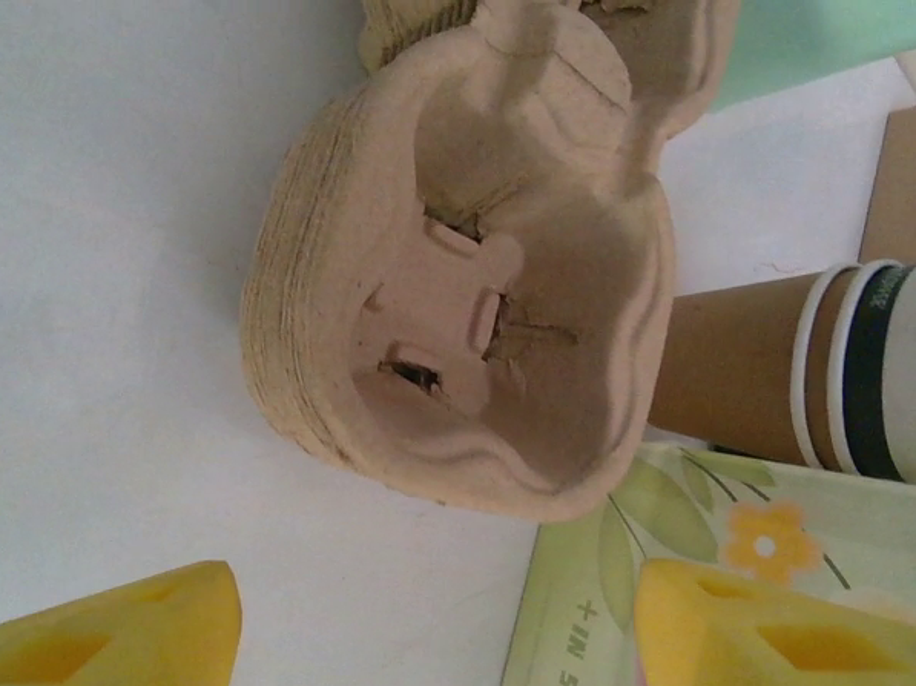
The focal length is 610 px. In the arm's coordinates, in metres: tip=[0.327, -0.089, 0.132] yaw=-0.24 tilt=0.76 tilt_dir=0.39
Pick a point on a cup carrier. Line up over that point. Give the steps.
Cup carrier: pixel (471, 307)
Where the gripper would land: (209, 477)
Error right in the image ≈ 0.065 m
Error up in the image ≈ 0.051 m
Image right, in the arm's axes = (cos(yaw), sin(yaw)) = (cos(-0.24), sin(-0.24)) = (0.971, -0.238)
Image up, in the arm's axes = (-sin(yaw), cos(yaw)) = (0.238, 0.971)
Move = error right · image right + error up · image up = 0.065 · (0.971, -0.238) + 0.051 · (0.238, 0.971) = (0.075, 0.034) m
Goal = tip + move = (0.327, -0.089) + (0.075, 0.034) = (0.402, -0.055) m
Length of the move = √(0.075² + 0.034²) = 0.082 m
Lined up to begin with (within 0.02 m)? 0.082 ≥ 0.02, so no
